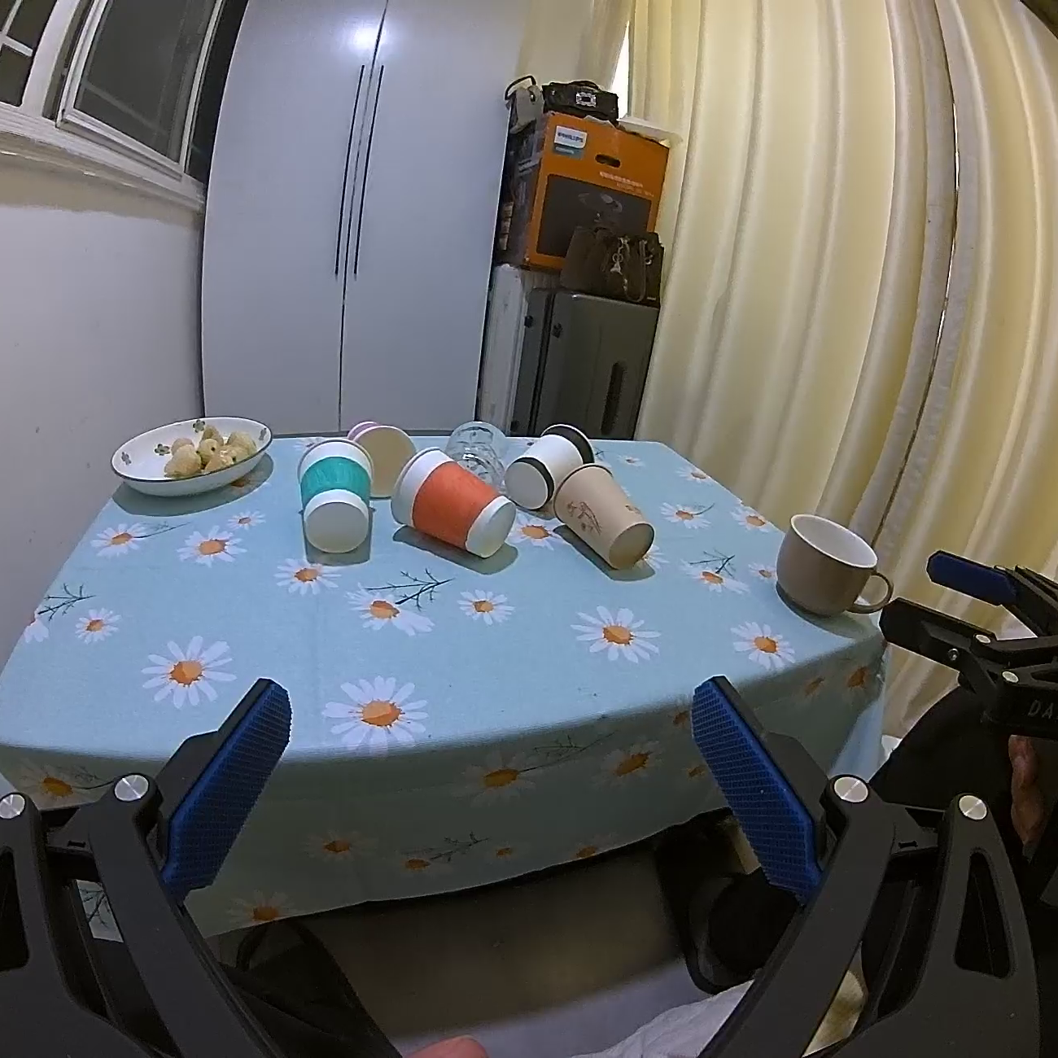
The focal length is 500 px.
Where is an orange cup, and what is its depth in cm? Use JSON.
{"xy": [456, 513], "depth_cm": 41.9}
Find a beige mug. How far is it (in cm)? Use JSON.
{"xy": [824, 564], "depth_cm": 38.2}
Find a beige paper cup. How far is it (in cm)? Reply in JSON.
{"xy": [604, 515], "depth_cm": 43.9}
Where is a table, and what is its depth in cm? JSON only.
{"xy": [411, 668], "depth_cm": 31.6}
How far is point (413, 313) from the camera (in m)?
1.605
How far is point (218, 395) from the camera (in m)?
1.532
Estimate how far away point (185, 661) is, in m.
0.284
